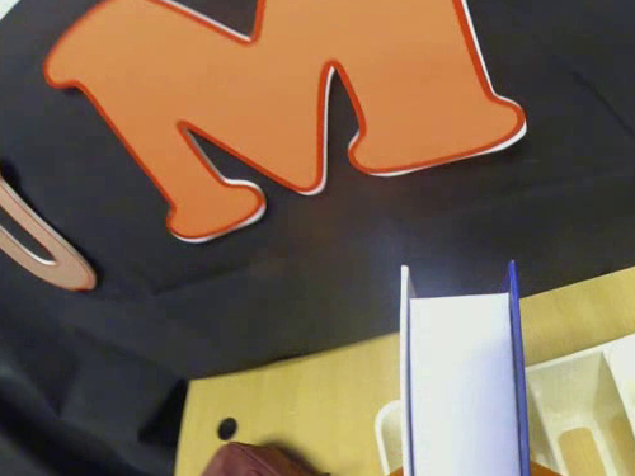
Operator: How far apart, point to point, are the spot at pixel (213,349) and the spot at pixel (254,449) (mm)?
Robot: 205 mm
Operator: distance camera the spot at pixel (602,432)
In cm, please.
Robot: 35.3 cm
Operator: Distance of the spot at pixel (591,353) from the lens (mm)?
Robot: 303 mm
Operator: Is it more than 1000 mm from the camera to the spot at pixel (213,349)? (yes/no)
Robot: no
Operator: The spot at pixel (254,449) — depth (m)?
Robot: 0.505 m
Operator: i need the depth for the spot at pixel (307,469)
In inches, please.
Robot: 21.4 in
